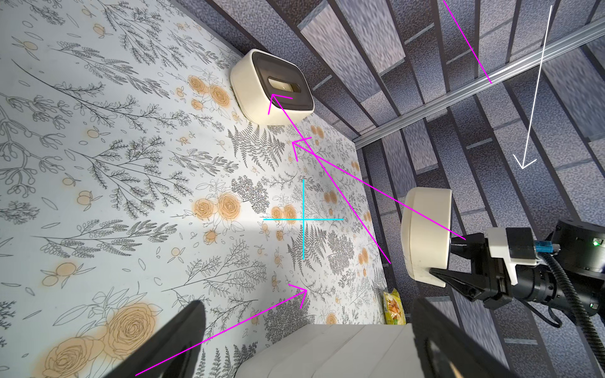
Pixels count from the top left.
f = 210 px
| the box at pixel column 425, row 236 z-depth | 13.5 in. |
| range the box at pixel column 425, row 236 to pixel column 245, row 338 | 12.1 in. |
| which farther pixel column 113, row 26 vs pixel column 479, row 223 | Pixel column 479, row 223. |
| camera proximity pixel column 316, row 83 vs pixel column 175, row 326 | Pixel column 175, row 326. |
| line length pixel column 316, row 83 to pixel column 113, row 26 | 18.9 in. |
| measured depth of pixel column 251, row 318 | 12.4 in. |
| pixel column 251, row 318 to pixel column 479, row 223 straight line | 29.7 in. |
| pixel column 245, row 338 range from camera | 11.7 in. |
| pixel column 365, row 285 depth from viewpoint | 24.9 in. |
